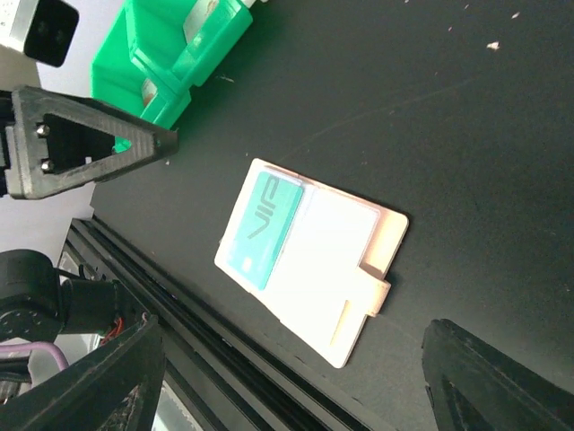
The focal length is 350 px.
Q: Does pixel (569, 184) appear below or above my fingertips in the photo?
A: above
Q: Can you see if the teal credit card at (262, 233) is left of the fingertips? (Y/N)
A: Y
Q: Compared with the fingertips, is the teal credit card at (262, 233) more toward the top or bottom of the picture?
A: top
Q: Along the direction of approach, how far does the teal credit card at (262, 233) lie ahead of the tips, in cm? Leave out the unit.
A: 17.9
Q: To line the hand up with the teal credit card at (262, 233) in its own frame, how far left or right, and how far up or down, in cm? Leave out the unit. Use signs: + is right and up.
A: (-2.3, -6.5)
